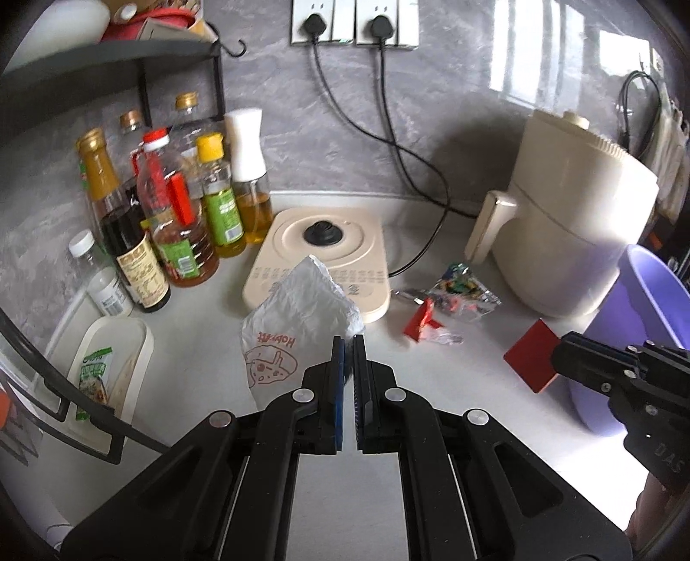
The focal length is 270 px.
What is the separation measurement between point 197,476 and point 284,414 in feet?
0.108

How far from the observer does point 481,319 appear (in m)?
0.305

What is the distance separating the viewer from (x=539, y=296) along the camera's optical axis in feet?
0.944

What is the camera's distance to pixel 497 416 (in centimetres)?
21.3

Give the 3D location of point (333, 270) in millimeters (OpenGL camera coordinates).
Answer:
(-14, 12, -327)

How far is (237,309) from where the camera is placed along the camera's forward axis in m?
0.313

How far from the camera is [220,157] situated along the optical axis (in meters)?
0.296

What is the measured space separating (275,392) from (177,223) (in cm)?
26.4

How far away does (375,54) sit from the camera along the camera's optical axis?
0.276m

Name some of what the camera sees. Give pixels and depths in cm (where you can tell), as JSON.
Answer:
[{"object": "cream air fryer", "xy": [571, 216]}, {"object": "foil snack packet", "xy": [463, 287], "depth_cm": 28.8}, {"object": "cream induction cooker", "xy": [322, 242], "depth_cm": 36.7}, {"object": "white crumpled plastic bag", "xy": [298, 311], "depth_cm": 15.0}, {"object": "white tray", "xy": [113, 337]}, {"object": "purple bin", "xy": [645, 320]}]

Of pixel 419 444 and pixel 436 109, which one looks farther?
pixel 436 109

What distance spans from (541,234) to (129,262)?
0.502 m

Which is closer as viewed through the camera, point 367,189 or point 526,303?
point 526,303

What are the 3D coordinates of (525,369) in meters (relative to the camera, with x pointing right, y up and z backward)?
(0.106, -0.053, -0.124)

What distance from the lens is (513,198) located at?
11.04 inches

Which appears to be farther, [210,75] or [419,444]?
[210,75]

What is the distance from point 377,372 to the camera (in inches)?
3.77

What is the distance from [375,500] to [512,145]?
1.717 feet
